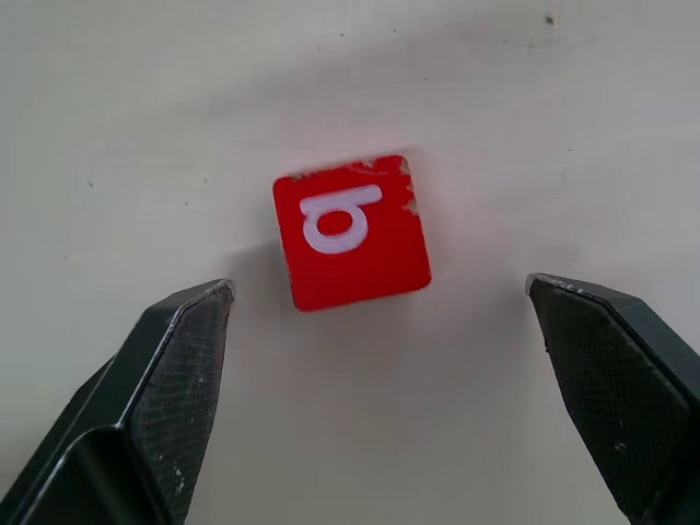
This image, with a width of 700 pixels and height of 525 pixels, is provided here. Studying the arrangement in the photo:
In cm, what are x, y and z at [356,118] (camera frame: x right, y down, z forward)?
(0.3, -3.7, 11.0)

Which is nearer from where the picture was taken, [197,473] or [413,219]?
[197,473]

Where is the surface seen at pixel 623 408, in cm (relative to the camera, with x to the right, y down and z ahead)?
(4.4, 2.3, 6.8)

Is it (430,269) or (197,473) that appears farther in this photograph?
(430,269)

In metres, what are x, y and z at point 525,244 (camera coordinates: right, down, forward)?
(0.045, -0.004, 0.107)

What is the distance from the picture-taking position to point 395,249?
98mm

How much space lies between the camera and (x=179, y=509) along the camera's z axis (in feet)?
0.223

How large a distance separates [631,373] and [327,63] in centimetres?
9.6

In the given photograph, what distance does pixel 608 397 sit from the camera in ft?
0.233

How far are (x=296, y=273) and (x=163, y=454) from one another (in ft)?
0.151

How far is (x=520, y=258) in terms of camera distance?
10.7 centimetres

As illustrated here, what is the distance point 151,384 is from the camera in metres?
0.062

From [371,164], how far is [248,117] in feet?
0.118

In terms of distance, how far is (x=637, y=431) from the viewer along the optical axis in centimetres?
6.5

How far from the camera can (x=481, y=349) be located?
10.4cm

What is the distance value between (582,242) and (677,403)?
5.7 centimetres

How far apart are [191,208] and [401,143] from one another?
2.19 inches

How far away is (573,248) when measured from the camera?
0.107m

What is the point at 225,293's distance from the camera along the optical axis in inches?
3.85

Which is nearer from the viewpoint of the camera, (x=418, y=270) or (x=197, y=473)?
(x=197, y=473)

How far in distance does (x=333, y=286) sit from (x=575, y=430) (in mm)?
62
